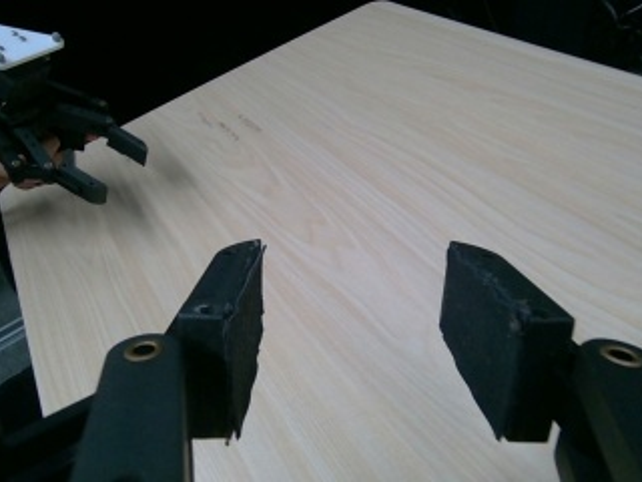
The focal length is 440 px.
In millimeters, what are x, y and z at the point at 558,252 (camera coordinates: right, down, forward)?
(170, 8, 315)

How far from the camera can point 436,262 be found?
12.96 inches

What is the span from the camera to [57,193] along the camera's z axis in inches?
19.26

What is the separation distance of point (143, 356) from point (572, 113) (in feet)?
1.49

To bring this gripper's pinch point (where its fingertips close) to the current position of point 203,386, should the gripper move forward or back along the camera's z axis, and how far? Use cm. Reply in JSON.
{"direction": "back", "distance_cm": 3.9}

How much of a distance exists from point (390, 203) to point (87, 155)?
38.8 cm

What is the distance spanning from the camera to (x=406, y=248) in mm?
343

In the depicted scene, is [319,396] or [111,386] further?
[319,396]

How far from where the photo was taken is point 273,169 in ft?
1.44

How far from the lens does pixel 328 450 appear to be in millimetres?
257

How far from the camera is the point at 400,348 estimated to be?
29.0 cm

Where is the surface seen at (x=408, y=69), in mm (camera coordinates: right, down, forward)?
(102, -201, 513)

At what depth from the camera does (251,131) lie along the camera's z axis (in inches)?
19.39

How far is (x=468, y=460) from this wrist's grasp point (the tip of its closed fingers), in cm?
18.6

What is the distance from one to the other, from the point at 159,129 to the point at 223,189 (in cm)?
17.0

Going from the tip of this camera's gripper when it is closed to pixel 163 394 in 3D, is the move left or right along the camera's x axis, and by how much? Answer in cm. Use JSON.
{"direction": "left", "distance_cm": 2.7}

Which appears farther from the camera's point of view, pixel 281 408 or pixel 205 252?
pixel 205 252

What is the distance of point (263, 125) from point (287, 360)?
0.29 m

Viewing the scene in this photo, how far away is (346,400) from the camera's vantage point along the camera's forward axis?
274 mm

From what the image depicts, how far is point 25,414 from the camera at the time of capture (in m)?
0.40

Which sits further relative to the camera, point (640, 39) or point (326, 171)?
point (640, 39)

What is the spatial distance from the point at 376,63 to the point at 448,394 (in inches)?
16.27

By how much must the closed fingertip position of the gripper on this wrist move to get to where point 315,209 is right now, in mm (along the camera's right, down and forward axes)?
(-11, -36, 278)

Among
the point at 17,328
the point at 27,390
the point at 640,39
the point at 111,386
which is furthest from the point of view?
the point at 640,39

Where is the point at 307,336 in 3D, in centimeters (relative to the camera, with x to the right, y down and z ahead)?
(-0.9, 6.8, 30.9)

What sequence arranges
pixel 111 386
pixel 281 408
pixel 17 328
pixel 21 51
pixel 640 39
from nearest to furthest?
1. pixel 111 386
2. pixel 281 408
3. pixel 21 51
4. pixel 17 328
5. pixel 640 39

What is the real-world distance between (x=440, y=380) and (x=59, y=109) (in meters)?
0.39
